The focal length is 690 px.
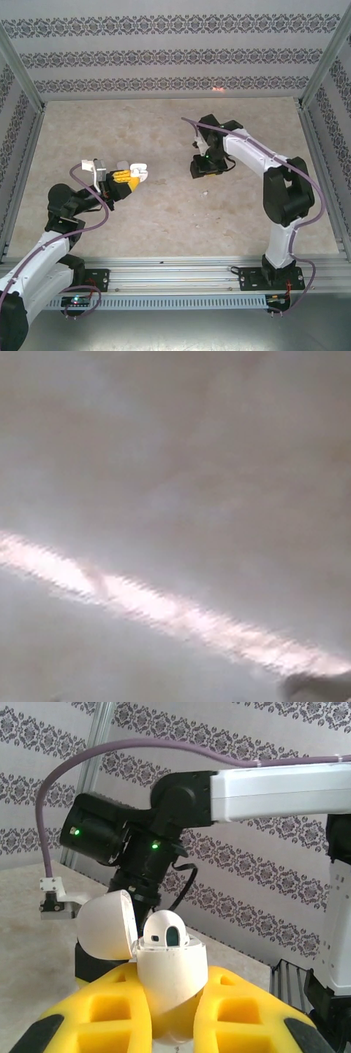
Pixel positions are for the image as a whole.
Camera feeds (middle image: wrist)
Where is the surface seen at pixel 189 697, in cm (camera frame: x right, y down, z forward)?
(0.4, 4.4, 17.6)

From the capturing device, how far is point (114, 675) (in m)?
0.18

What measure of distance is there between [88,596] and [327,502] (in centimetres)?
6.5

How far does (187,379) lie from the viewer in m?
0.15

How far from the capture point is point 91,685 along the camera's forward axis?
0.599 ft

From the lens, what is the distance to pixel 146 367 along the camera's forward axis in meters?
0.15

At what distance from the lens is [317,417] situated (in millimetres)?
143

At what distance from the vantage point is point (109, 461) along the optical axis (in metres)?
0.16

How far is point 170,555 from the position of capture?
163 mm

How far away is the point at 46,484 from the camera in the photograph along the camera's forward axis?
6.53 inches

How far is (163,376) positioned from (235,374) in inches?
0.62

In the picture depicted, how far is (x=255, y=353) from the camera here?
14.2cm

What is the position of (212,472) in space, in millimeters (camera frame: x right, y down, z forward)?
(8, -12, 153)

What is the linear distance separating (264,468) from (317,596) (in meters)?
0.03

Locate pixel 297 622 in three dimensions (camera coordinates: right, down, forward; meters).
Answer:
(0.029, 0.023, 0.160)
